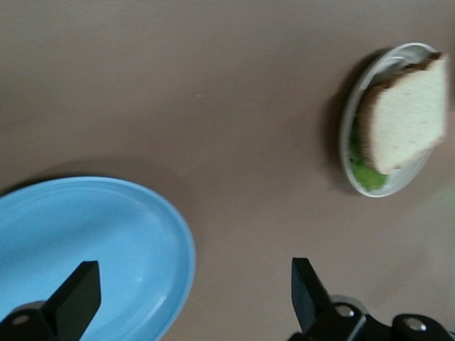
Could you work out how far sideways the hand must move to line up with the slice in cm? Use a full sentence.
Laterally, the slice lies away from the gripper tips by 21.1 centimeters right.
camera to the slice distance pls
[cm] Use a full sentence.
From where the picture was taken, the slice is about 35.1 centimeters away.
Homework: given the wrist camera view, must the robot's hand move up or down to point directly at the beige plate at column 396, row 56? Use a full sentence.
To line up on the beige plate at column 396, row 56, the camera view shows the gripper should go up.
Is the blue plate at column 13, row 251 less than 10 centimeters away from the gripper tips or not? Return a boolean.
false
How far across, left or right, is the beige plate at column 396, row 56 from the jaws in cm? Use a full sentence.
The lateral shift required before the jaws line up with the beige plate at column 396, row 56 is 22.7 centimeters right.
How far ahead of your fingertips is the beige plate at column 396, row 56, counting only the way the gripper faces in cm? Use a full sentence.
The beige plate at column 396, row 56 lies ahead of the gripper tips, along the gripper axis, by 24.2 centimeters.
